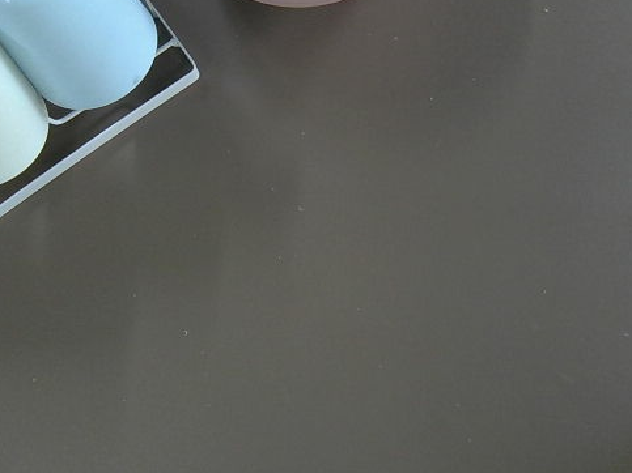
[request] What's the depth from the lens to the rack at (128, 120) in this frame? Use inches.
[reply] 15.8 inches
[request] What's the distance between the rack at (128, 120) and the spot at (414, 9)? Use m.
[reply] 0.208 meters
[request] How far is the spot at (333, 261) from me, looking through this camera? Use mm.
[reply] 396 millimeters
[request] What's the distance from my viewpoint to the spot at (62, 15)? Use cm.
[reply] 26.5 centimeters
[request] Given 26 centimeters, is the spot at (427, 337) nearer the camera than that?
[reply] nope
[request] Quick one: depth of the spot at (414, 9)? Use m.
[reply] 0.414 meters
